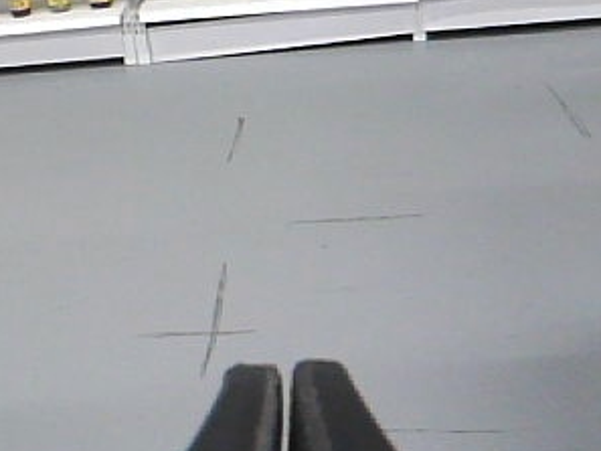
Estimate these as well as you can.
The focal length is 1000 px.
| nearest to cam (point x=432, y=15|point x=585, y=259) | Point x=585, y=259. |
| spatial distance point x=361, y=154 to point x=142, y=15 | 1.09 meters. |
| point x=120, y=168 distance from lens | 2.48 meters. |
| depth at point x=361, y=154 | 2.43 meters. |
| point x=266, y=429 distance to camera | 0.10 meters. |
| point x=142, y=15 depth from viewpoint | 3.15 meters. |
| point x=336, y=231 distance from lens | 2.10 meters. |
